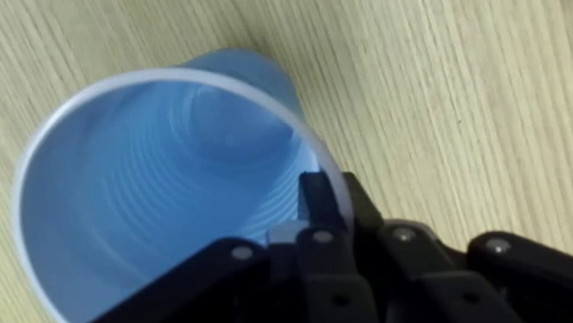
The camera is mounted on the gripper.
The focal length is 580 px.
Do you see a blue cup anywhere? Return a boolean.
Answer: true
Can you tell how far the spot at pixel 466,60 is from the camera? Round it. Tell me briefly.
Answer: About 27 centimeters.
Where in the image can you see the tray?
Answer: I'd need a view that shows the tray, and this one doesn't.
